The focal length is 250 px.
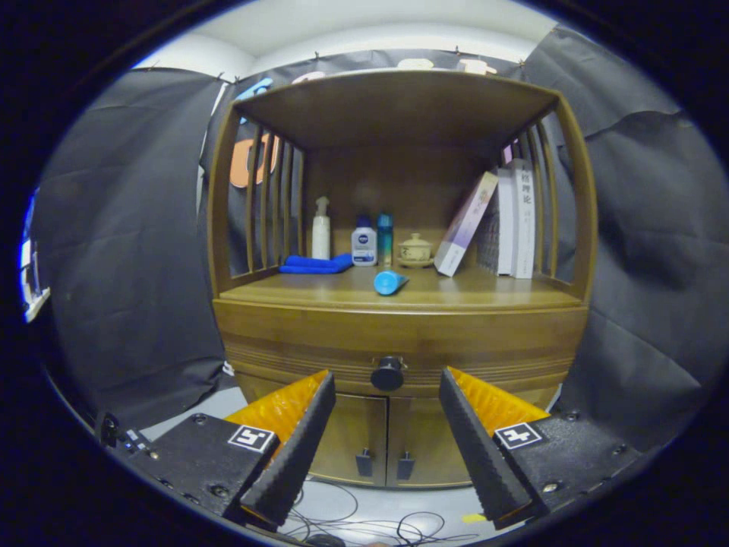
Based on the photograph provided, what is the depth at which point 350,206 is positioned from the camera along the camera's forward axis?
732 mm

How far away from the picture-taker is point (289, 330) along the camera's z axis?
0.306m

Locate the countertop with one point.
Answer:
(471, 292)

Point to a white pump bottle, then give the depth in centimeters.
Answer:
(321,230), 68.8 centimeters

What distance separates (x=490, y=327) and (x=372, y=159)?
648mm

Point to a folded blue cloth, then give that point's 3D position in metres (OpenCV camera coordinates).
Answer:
[316, 264], at (-0.123, -0.028, 0.615)

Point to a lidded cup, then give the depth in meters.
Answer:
(416, 249), 0.631 meters

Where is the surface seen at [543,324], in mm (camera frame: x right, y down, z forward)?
(228, 75, 246)

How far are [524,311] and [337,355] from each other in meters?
0.248

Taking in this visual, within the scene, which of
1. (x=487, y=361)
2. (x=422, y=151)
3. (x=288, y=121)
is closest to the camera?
(x=487, y=361)

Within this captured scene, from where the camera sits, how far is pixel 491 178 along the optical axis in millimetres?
427

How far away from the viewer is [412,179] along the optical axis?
0.688 m

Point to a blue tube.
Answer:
(389,282)

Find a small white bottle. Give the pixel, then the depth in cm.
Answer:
[364, 245], 67.4 cm

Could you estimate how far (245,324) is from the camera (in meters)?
0.319

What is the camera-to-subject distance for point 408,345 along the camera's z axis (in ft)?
0.923

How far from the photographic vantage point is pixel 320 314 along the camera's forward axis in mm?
294

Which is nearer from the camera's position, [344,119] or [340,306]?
[340,306]

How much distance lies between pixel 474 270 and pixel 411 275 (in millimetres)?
178

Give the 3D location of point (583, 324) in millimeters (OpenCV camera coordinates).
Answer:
(305, 83, 230)

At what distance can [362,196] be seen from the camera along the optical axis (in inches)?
28.40

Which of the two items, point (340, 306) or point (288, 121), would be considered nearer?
point (340, 306)

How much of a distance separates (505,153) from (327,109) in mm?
463
